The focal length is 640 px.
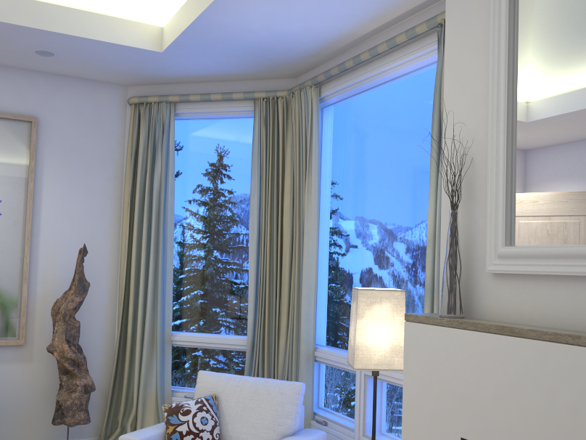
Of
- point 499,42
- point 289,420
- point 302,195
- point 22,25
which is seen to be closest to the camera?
point 499,42

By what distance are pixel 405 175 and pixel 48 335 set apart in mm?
2549

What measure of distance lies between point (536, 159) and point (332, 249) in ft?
6.52

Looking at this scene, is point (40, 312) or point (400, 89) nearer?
point (400, 89)

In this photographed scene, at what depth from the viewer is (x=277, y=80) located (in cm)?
419

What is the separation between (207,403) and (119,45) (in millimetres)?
2036

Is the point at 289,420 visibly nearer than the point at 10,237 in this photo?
Yes

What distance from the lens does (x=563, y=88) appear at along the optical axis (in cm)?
180

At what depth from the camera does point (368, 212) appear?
3.46 metres

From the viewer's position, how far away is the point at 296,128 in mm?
3941

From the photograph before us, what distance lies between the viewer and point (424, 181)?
10.0ft

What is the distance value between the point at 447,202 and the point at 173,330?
2.63 meters

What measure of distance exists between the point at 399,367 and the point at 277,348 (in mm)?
1584

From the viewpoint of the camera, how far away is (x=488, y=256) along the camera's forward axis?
1979 mm

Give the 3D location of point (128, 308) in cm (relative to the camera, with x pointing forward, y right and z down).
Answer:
(434, -112, 60)

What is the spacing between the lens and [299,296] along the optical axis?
152 inches

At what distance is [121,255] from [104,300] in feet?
1.05

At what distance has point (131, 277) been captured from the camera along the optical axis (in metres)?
4.27

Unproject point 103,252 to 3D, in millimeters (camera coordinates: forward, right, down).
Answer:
(4356, -1285, 219)

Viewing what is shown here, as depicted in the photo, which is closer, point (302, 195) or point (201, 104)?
point (302, 195)

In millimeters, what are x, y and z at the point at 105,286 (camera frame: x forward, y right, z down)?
(4351, -1270, 450)

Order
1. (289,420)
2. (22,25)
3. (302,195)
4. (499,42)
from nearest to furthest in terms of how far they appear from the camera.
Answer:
(499,42), (289,420), (22,25), (302,195)

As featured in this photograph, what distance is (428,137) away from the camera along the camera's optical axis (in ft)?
10.0
